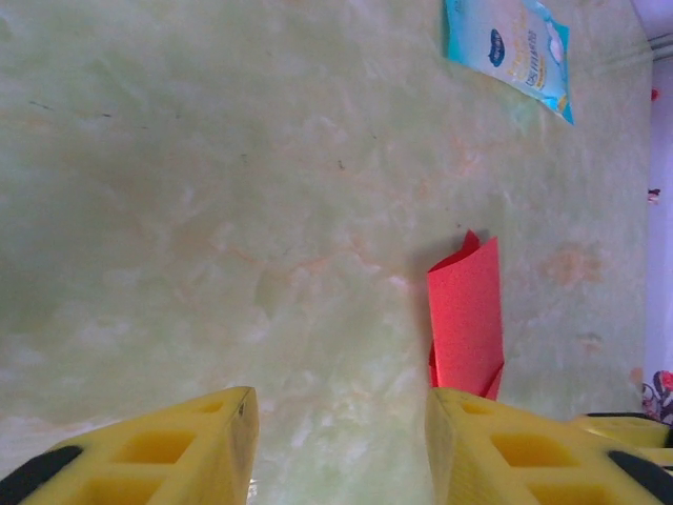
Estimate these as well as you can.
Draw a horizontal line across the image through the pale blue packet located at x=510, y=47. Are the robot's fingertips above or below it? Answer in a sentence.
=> In the image, the robot's fingertips are below the pale blue packet located at x=510, y=47.
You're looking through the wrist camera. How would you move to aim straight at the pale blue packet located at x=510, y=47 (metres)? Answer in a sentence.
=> Lining up the fingers on the pale blue packet located at x=510, y=47 means moving them 0.117 m to the right and 0.057 m up.
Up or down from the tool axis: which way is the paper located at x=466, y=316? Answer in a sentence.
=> To aim directly at the paper located at x=466, y=316, the end effector must shift, in its own frame, down.
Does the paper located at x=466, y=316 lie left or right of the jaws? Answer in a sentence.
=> Relative to the gripper, the paper located at x=466, y=316 is on the right.
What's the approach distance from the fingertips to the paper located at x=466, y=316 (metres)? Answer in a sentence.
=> The forward distance from the fingertips along the approach axis to the paper located at x=466, y=316 is 0.143 m.
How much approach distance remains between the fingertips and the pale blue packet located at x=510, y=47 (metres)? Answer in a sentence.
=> The axial distance from the jaws to the pale blue packet located at x=510, y=47 is 0.258 m.
